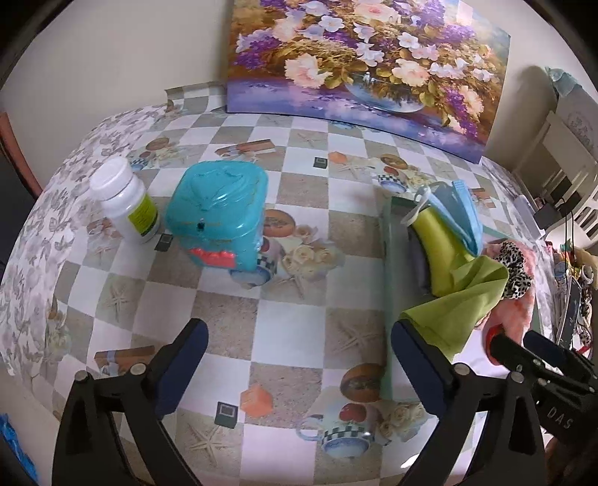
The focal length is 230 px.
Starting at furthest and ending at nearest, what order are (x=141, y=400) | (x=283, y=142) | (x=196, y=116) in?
(x=196, y=116) → (x=283, y=142) → (x=141, y=400)

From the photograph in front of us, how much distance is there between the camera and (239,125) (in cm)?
36.5

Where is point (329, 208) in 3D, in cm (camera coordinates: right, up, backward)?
(4.0, 6.1, -28.1)

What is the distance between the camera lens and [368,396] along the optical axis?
0.18 meters

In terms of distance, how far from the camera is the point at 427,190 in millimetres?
195

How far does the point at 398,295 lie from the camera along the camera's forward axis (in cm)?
22.2

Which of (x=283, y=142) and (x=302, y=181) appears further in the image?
(x=283, y=142)

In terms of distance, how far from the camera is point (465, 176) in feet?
1.18

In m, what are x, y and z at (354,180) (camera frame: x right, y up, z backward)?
(0.081, 0.109, -0.309)

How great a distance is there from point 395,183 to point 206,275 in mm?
292

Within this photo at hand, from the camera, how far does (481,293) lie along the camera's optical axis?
15.3 cm

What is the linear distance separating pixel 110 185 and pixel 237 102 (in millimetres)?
325

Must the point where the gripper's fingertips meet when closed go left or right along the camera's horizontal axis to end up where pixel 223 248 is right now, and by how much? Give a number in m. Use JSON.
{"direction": "left", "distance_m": 0.059}

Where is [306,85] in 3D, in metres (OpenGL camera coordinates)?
(0.016, 0.320, -0.342)

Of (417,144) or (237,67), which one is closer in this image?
(237,67)

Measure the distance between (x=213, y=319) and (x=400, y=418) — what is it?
0.695ft

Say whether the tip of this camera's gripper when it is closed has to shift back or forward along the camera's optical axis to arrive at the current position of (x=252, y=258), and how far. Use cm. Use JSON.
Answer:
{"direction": "forward", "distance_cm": 7.8}

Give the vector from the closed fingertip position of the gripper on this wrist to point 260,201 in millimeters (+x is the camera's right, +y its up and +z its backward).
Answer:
(-29, 78, -44)

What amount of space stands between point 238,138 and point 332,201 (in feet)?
0.66

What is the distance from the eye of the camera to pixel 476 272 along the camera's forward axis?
0.529 feet

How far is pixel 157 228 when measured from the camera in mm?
246

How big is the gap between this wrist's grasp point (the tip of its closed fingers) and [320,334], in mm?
89

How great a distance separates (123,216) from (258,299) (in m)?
0.17

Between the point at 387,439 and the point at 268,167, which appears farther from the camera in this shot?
the point at 268,167

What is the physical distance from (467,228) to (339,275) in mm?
144

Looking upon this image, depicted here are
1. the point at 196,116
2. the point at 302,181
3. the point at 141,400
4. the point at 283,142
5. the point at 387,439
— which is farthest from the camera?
the point at 196,116

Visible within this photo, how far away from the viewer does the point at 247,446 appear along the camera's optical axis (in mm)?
151
